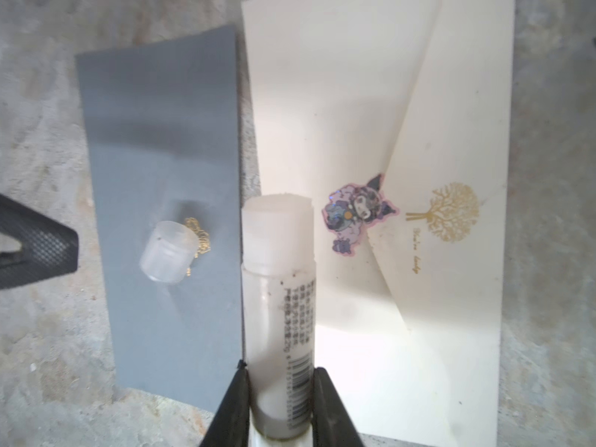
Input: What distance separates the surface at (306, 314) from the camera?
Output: 7.8 cm
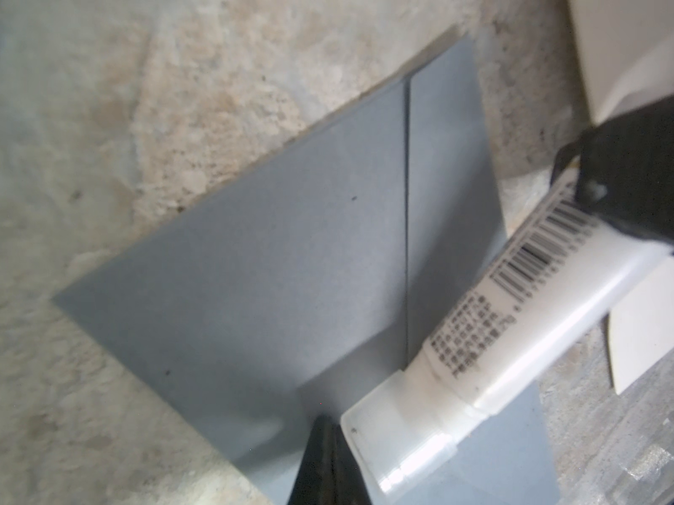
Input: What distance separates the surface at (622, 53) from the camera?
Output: 9.1 cm
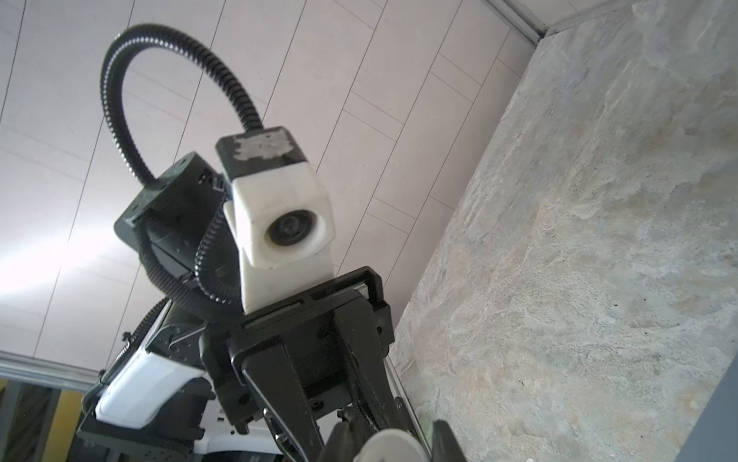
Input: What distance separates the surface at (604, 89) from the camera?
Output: 46.6 cm
